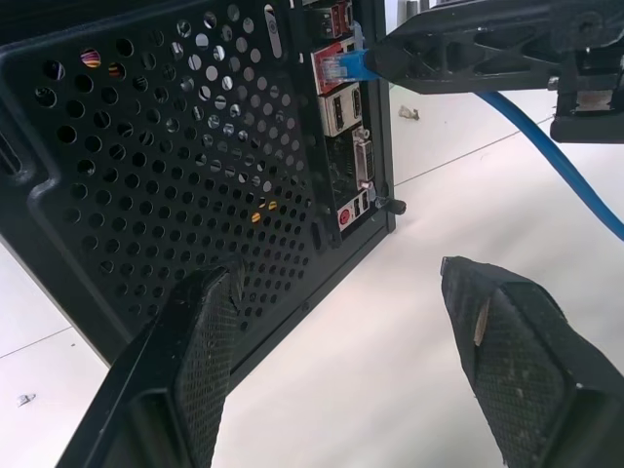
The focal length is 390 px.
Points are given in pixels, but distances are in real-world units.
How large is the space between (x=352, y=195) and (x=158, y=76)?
13.2cm

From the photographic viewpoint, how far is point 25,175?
10.3 centimetres

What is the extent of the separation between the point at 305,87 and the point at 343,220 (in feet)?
0.273

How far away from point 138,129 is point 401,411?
0.154 m

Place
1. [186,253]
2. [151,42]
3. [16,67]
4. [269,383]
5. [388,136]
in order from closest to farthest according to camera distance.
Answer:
[16,67] → [151,42] → [186,253] → [269,383] → [388,136]

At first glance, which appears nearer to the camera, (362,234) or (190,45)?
(190,45)

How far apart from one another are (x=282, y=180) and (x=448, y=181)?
0.583ft

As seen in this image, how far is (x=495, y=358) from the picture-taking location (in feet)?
0.245

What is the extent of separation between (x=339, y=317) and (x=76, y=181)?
0.152 metres

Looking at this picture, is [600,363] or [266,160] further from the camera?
[266,160]

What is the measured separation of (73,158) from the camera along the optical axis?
0.110 meters

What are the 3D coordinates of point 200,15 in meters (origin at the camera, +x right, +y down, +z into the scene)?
(-0.037, -0.073, 0.126)

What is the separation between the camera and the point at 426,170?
0.322 meters

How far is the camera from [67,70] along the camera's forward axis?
0.103 meters

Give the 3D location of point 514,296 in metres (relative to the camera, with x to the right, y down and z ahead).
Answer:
(0.038, 0.011, 0.072)

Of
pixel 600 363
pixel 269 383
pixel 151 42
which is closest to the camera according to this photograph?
pixel 600 363

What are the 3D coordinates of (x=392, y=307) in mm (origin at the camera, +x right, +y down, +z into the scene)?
(46, 41, 220)

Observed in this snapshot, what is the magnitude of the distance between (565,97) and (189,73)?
0.390ft

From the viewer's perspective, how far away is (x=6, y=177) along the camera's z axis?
0.100m

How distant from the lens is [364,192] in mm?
237

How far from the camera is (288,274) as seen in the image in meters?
0.201

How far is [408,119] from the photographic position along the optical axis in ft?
1.298

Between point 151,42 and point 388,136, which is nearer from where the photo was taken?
point 151,42
